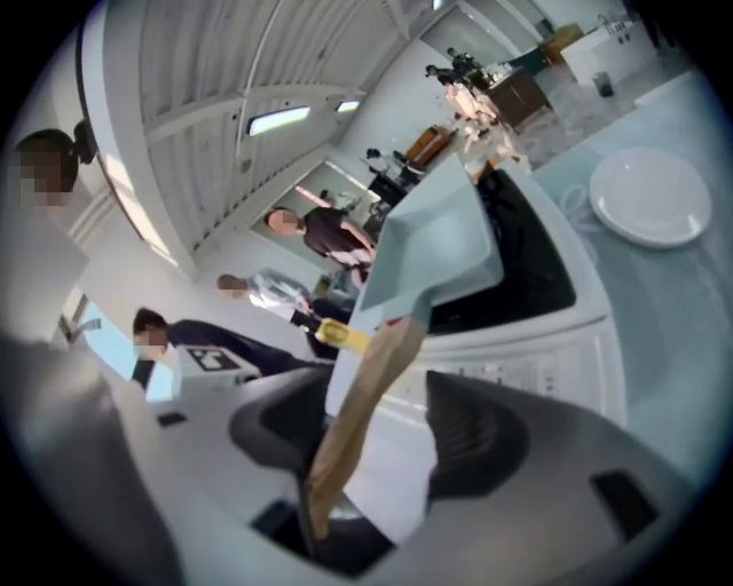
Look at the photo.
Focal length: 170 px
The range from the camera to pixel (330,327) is 1ft.
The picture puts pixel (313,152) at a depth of 13ft.
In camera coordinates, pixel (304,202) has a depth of 12ft.
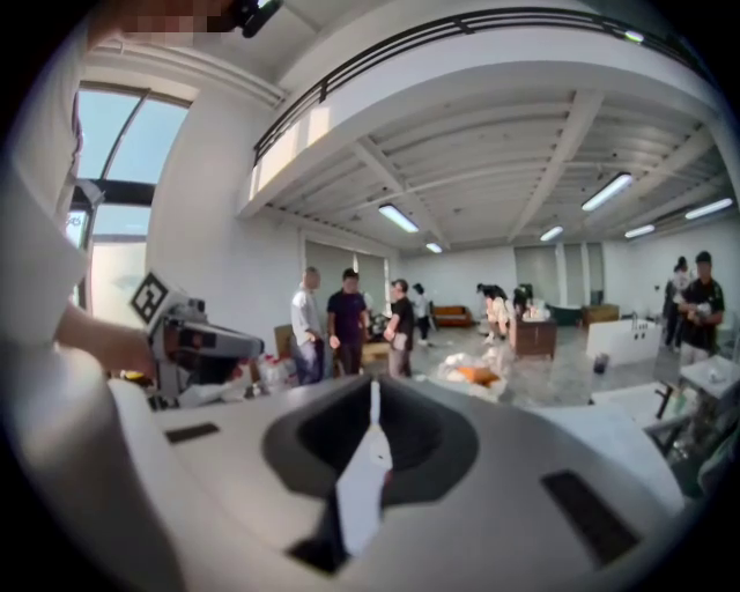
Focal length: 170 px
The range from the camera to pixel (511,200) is 8ft.
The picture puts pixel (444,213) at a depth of 10ft.
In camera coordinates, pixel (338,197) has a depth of 8ft.
